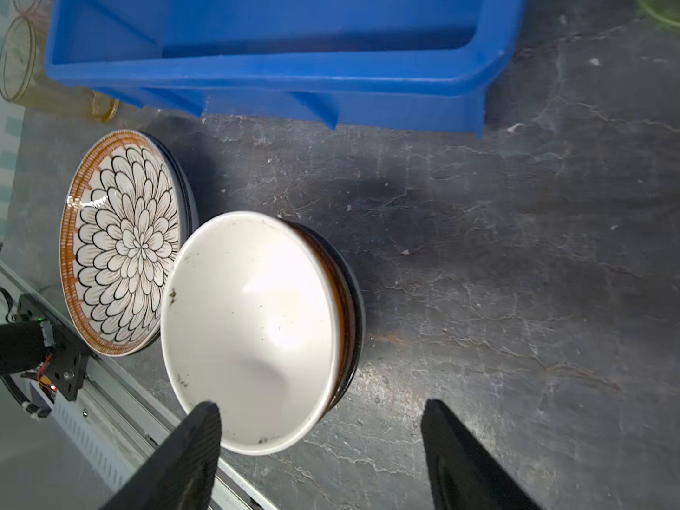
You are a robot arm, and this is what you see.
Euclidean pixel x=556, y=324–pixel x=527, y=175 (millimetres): 81
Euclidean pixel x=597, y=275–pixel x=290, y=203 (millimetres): 203
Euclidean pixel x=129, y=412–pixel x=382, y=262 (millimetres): 338
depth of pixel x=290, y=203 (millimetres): 259
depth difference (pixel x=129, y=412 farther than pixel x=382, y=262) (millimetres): 121
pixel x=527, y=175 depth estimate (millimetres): 190
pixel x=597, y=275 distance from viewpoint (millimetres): 176
